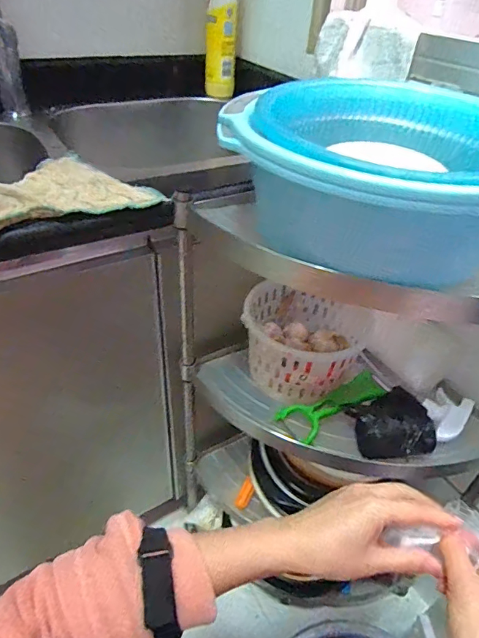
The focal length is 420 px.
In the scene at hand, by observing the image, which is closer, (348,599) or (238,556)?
(238,556)

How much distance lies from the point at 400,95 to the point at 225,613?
92.7 centimetres

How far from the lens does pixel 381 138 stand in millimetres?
442

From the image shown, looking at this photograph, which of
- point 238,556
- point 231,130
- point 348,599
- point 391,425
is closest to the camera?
point 238,556

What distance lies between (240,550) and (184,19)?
90.0cm

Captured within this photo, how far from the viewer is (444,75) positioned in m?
0.540

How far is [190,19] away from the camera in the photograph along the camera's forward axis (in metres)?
0.817

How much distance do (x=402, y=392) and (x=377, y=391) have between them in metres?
0.034

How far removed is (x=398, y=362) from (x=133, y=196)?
44.8cm

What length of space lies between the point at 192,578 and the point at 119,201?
14.41 inches

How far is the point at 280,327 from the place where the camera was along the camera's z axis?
0.674 m

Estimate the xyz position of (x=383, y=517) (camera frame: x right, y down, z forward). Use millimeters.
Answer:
(117, 161, 344)

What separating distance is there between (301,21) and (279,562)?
0.881 m

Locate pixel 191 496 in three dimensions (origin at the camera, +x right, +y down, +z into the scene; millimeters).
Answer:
(-101, 371, 887)

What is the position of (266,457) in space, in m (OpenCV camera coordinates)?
(0.045, 0.227, 0.693)

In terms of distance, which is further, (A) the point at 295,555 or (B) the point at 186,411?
(B) the point at 186,411

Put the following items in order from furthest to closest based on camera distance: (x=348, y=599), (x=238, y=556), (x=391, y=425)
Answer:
(x=348, y=599) > (x=391, y=425) > (x=238, y=556)

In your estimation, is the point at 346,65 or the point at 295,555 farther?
the point at 346,65

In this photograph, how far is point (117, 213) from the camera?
1.491 feet

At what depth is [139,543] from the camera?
0.335 meters

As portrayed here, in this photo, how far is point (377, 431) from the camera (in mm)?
515

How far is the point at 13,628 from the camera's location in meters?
0.277

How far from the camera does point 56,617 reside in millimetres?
289
